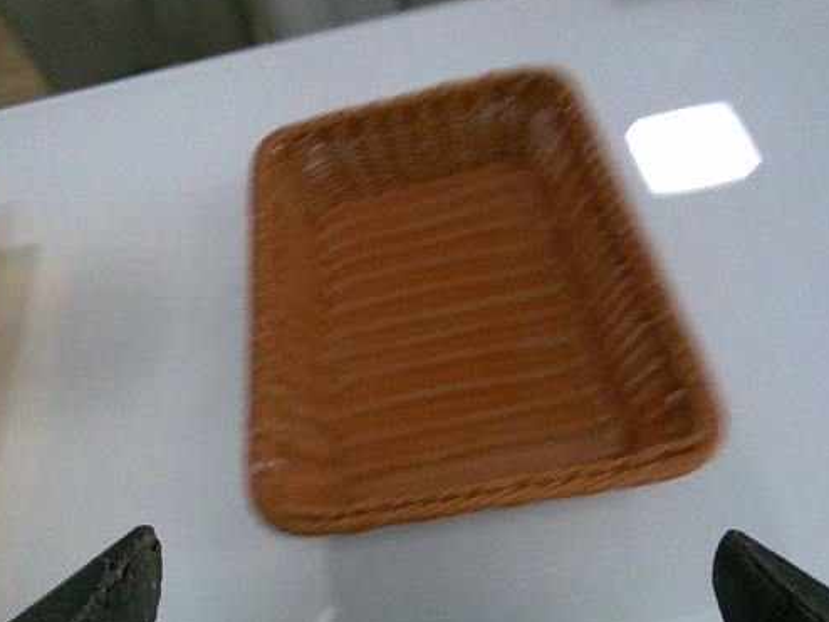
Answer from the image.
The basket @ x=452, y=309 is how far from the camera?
Its depth is about 46.2cm.
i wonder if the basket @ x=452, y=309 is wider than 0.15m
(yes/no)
yes
